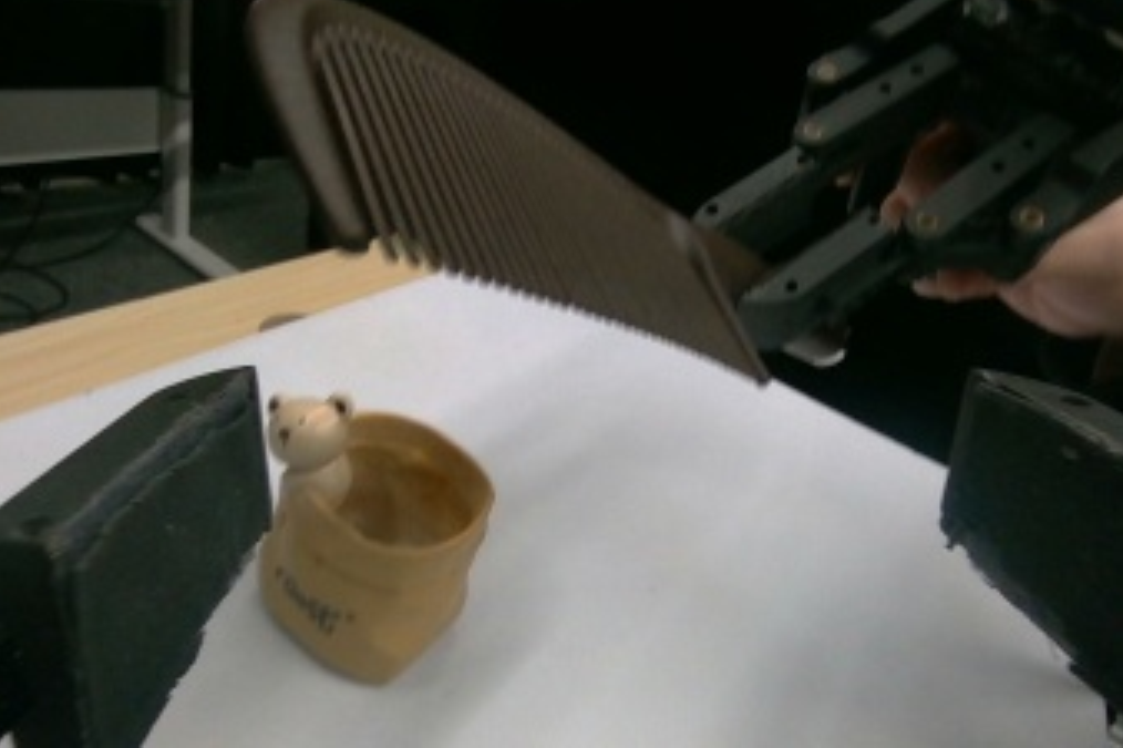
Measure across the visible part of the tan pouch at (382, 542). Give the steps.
True size ~ 9.4 cm
Edge pixels: (297, 636), (465, 452)
Size in pixels = sqrt((465 - 297)**2 + (636 - 452)**2) = 249 px
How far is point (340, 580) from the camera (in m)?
0.25
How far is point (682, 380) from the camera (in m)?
0.54
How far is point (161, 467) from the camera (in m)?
0.07
